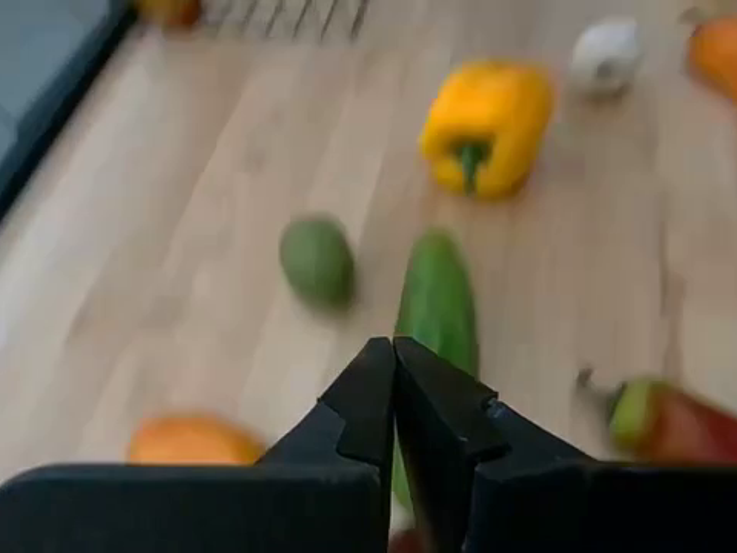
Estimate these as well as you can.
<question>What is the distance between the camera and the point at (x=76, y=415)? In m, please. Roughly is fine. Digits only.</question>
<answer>0.30</answer>
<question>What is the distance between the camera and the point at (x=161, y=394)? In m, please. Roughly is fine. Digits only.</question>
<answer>0.31</answer>
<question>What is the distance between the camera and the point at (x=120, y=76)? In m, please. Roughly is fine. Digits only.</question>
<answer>0.47</answer>
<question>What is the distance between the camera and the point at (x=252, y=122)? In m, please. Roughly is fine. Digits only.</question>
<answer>0.42</answer>
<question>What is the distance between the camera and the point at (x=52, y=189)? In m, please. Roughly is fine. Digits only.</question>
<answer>0.40</answer>
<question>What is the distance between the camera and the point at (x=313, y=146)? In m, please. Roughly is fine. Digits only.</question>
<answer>0.39</answer>
